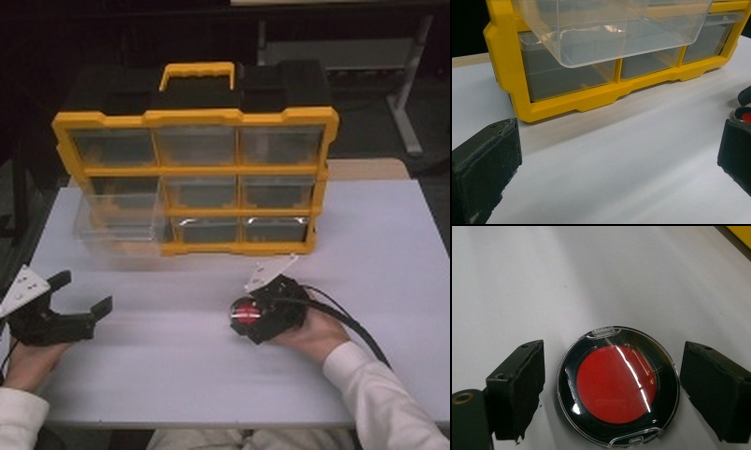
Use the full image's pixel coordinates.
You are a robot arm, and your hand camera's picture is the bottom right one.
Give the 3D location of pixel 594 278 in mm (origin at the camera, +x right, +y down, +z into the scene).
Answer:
(-5, -42, 143)

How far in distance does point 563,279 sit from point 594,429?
9.9 cm

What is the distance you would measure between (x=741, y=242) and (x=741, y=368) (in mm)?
142

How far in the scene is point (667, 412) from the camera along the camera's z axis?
98mm

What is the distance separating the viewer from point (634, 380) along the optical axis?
0.341ft

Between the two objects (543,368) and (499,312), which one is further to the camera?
(499,312)

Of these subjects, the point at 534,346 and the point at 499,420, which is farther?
the point at 534,346

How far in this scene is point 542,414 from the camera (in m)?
0.10

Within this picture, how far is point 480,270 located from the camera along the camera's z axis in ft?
0.47

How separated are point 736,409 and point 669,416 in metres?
0.04

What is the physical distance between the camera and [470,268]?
143 millimetres

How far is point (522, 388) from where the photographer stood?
0.07 m

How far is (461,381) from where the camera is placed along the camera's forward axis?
0.353 feet

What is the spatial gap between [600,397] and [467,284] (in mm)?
120

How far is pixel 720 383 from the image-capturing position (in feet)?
0.23

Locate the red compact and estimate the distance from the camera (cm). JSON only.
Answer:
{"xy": [618, 384], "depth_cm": 10.3}

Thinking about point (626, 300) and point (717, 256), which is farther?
point (717, 256)

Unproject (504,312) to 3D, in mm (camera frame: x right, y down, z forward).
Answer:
(-63, -17, 128)
